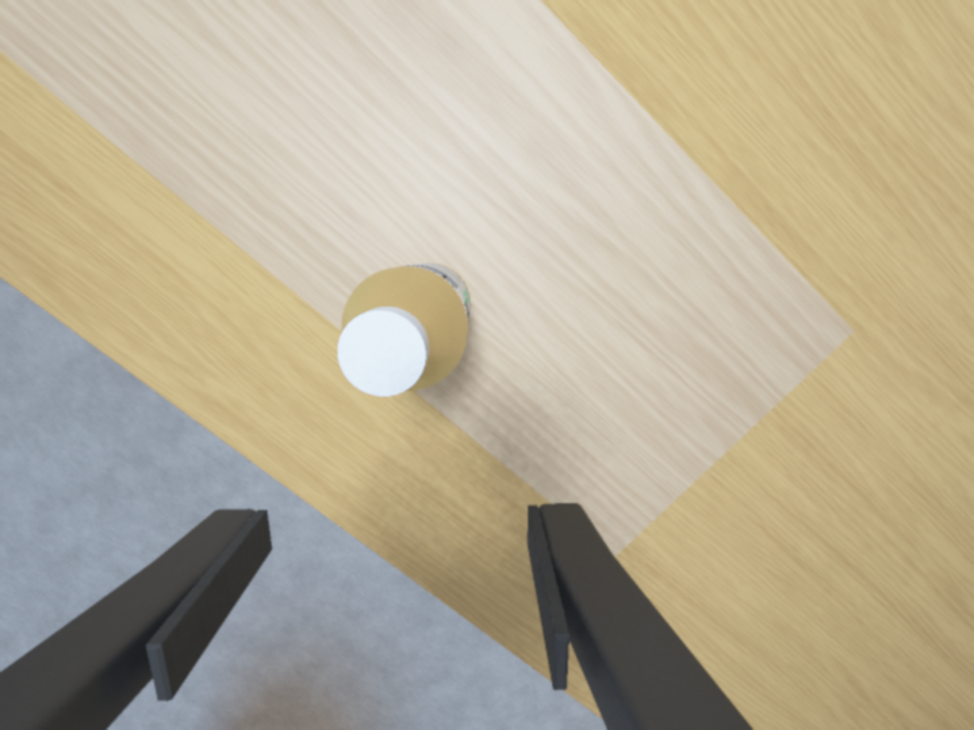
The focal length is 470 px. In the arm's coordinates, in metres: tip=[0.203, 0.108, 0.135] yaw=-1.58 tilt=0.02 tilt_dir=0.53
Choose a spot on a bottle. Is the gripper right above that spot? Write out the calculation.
Bottle: pixel (397, 337)
Going straight down, the gripper lands at: (442, 379)
Error right in the image ≈ -0.011 m
Error up in the image ≈ 0.028 m
Image right, in the arm's axes = (cos(yaw), sin(yaw)) = (cos(-1.58), sin(-1.58)) = (-0.009, -1.000)
Image up, in the arm's axes = (-sin(yaw), cos(yaw)) = (1.000, -0.009)
Move = error right × image right + error up × image up = -0.011 × (-0.009, -1.000) + 0.028 × (1.000, -0.009) = (0.028, 0.011) m
Target = tip + move = (0.203, 0.108) + (0.028, 0.011) = (0.231, 0.119) m
Length of the move = √(0.028² + 0.011²) = 0.030 m
Lined up (within 0.02 m)? 0.030 ≥ 0.02, so no
